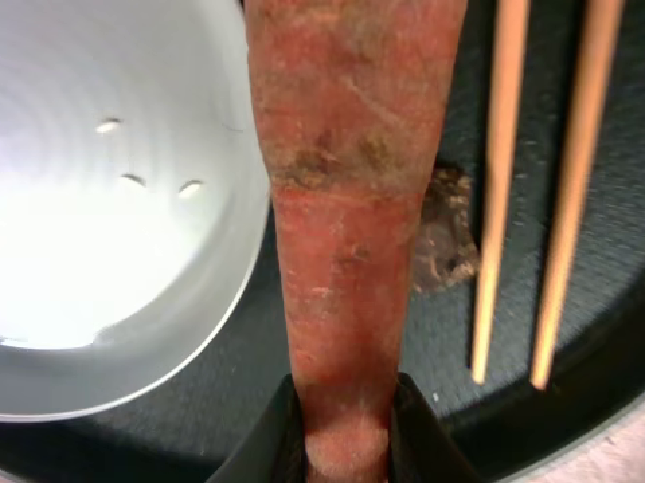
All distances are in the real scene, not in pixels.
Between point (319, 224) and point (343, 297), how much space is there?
1.3 centimetres

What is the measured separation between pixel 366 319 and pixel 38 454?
0.587 ft

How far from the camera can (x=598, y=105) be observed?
131 mm

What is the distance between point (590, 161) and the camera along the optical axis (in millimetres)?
136

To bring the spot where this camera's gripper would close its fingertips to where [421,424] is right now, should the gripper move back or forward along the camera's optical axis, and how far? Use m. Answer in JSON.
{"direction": "back", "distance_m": 0.027}

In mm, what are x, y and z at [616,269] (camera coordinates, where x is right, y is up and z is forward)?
(104, -10, 146)

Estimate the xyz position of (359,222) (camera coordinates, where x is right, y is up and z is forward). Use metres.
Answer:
(0.006, 0.003, 0.069)

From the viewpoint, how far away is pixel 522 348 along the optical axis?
15.9 centimetres

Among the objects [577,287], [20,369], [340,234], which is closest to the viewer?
[340,234]

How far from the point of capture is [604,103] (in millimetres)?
131

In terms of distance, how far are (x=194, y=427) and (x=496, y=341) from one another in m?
0.126

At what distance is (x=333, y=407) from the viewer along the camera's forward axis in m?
0.080

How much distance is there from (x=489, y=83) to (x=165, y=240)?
11.8cm

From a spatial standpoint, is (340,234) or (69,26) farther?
(69,26)

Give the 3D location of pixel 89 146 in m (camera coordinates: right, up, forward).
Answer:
(-0.072, 0.029, 0.140)

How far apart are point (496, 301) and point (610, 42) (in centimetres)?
9.0

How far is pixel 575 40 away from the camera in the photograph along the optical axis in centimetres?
12.7

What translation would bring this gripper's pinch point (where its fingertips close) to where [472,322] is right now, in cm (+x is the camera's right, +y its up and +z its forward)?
(5.0, 0.4, 6.3)

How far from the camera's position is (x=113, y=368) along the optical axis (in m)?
0.168

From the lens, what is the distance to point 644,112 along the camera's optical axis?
0.428 feet

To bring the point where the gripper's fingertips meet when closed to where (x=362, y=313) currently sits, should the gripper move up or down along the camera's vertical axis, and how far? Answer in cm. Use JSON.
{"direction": "up", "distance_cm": 2.2}

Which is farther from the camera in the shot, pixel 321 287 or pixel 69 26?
pixel 69 26

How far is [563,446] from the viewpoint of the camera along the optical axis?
151 millimetres

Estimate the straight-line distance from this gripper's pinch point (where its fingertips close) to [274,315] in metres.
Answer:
0.073

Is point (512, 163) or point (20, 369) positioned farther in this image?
point (20, 369)

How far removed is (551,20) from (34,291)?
0.196m

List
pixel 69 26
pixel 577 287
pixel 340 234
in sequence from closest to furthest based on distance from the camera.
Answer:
pixel 340 234
pixel 69 26
pixel 577 287
